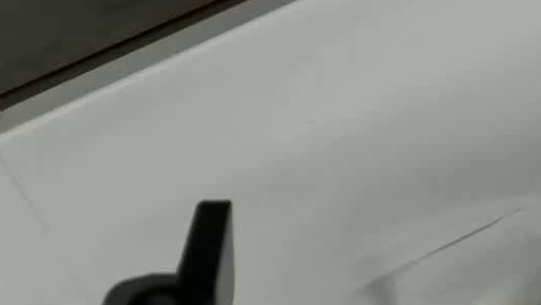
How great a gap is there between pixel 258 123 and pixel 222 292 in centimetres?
19.0

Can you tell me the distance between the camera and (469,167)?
0.347 meters

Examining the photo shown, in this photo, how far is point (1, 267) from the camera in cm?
32.7

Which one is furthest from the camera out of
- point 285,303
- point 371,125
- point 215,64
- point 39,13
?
point 39,13

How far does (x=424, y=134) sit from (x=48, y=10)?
86.9cm

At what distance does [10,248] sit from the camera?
32.5cm

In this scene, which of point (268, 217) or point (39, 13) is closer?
point (268, 217)

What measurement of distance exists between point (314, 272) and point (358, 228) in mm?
30

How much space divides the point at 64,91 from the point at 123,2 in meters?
0.817

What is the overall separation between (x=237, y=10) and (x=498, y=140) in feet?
0.440

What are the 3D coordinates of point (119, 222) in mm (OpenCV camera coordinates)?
(-66, 30, 329)

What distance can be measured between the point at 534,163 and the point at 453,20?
84 mm

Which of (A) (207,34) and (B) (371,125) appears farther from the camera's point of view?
(B) (371,125)

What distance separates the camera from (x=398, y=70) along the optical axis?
32.3 centimetres

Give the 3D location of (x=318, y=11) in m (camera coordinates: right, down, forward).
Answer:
(0.020, -0.058, 0.308)

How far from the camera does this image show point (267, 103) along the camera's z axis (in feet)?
1.049

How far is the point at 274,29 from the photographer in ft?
1.009

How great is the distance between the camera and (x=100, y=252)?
13.08 inches

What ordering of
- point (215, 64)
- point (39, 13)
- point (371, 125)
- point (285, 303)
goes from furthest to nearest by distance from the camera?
point (39, 13) → point (285, 303) → point (371, 125) → point (215, 64)

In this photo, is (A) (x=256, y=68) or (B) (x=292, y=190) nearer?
(A) (x=256, y=68)

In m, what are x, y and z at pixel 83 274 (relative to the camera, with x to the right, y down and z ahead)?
(-0.082, 0.054, 0.335)

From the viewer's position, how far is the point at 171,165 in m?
0.323

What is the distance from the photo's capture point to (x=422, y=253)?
1.182ft
